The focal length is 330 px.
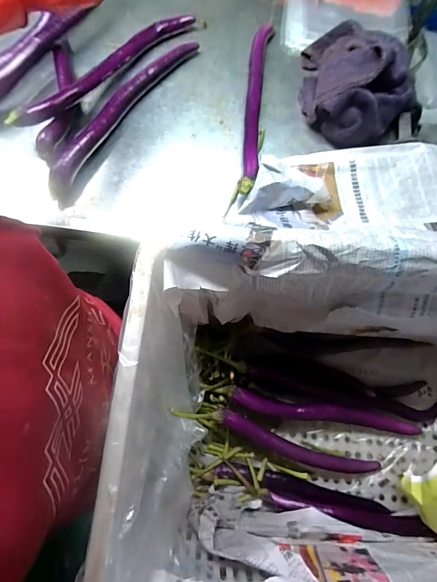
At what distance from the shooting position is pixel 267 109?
0.55 metres

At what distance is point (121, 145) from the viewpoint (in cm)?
52.4

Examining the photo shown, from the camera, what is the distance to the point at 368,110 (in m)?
0.48

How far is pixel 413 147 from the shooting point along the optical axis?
0.50 meters

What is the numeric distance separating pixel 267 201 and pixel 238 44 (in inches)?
12.86

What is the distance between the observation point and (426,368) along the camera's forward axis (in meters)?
0.62

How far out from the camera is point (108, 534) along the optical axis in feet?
0.98

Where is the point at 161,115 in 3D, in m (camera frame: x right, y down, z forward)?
(-0.094, -0.292, 0.548)

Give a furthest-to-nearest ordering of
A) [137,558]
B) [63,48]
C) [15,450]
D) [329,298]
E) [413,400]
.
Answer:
[413,400] → [63,48] → [329,298] → [137,558] → [15,450]

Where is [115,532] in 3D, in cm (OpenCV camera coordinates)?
(-9.5, 22.2, 30.2)

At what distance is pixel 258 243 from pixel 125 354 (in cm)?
18.5

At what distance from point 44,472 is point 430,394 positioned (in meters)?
0.65

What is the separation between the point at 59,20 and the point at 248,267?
1.638ft

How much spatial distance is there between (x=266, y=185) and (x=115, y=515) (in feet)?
1.37

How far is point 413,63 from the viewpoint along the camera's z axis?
627mm

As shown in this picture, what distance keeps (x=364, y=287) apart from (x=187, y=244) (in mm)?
225

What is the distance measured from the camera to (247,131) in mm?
533

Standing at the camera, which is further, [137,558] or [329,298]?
[329,298]

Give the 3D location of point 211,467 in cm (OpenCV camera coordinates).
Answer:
(-1.1, 30.0, 56.1)

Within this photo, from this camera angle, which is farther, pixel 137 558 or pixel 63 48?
pixel 63 48

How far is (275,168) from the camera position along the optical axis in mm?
467

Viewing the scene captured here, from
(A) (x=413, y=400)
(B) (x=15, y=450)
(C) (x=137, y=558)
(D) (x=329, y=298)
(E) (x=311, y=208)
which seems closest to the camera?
(B) (x=15, y=450)

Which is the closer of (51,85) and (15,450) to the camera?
(15,450)
